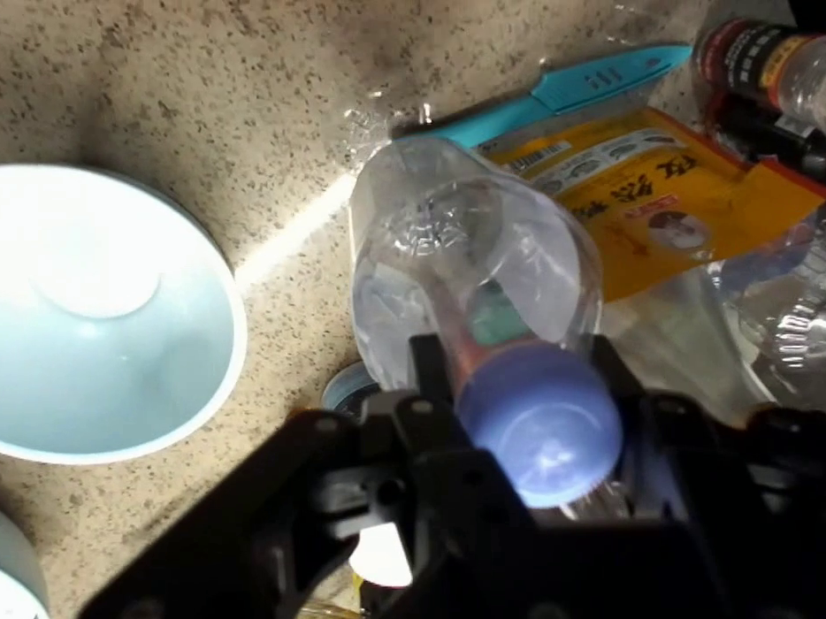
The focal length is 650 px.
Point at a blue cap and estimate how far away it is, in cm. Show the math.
Pixel: (539, 414)
Endpoints: (492, 356), (599, 483)
Span in the image = √((599 - 492)² + (483 - 356)²) = 166 px
Actual span ≈ 3.5 cm
Distance from the camera = focal length × actual span / span in the image = 650 × 3.5 / 166 = 13.7 cm
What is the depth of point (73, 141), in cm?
37.1
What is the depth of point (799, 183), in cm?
31.8
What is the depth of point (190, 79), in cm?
36.7
